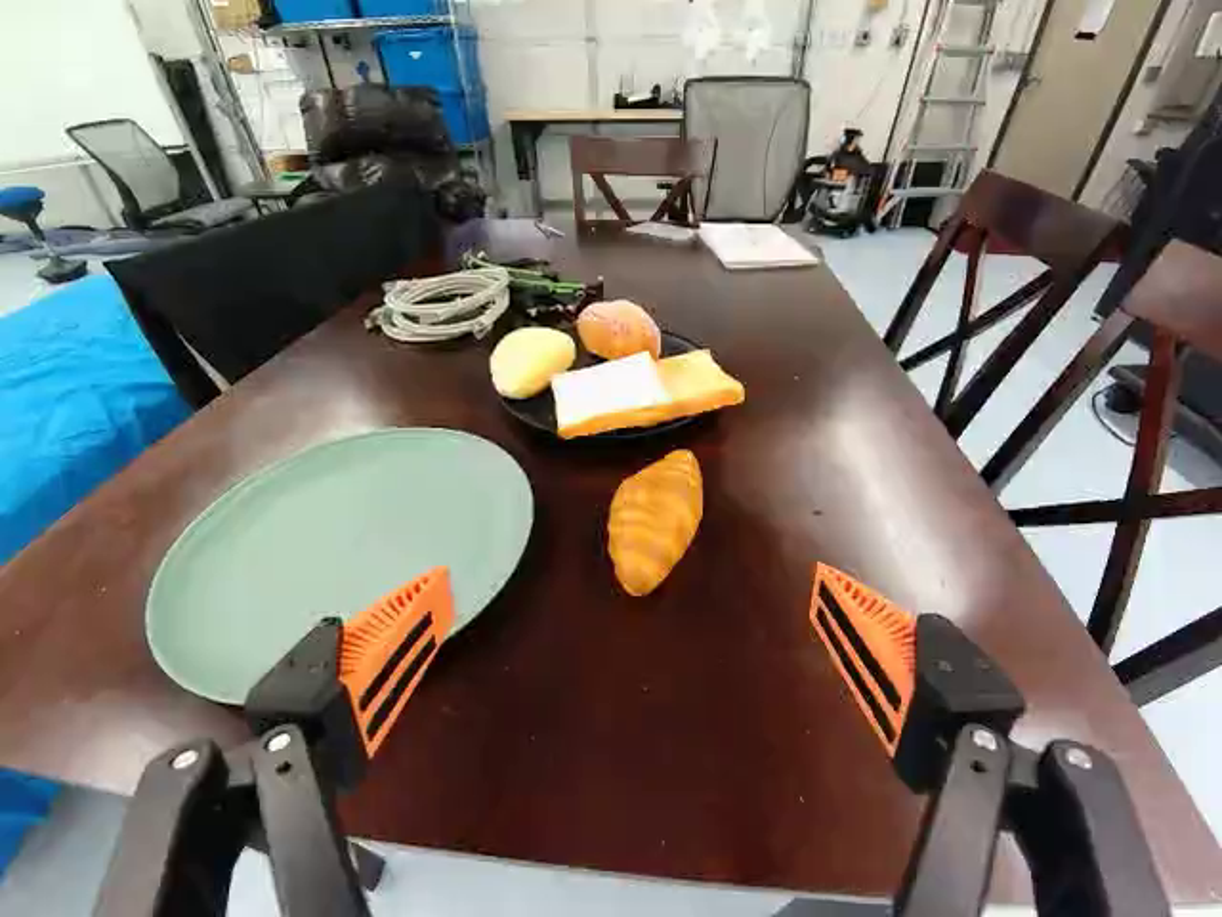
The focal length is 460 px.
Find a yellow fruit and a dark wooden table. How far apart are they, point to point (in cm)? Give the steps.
Yellow fruit: at (529, 360), depth ≈ 47.3 cm
Dark wooden table: at (629, 747), depth ≈ 24.3 cm
Offset across the image ≈ 28.5 cm
Depth offset = 47.3 - 24.3 = 23.0 cm
Total distance = sqrt(offset across the image^2 + depth offset^2) = sqrt(28.5^2 + 23.0^2) = 36.6 cm
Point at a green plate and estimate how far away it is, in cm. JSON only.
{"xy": [356, 547], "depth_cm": 34.4}
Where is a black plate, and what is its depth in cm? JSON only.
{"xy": [524, 411], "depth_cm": 47.4}
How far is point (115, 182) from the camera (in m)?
2.321
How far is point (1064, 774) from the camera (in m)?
0.096
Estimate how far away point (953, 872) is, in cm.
8.0
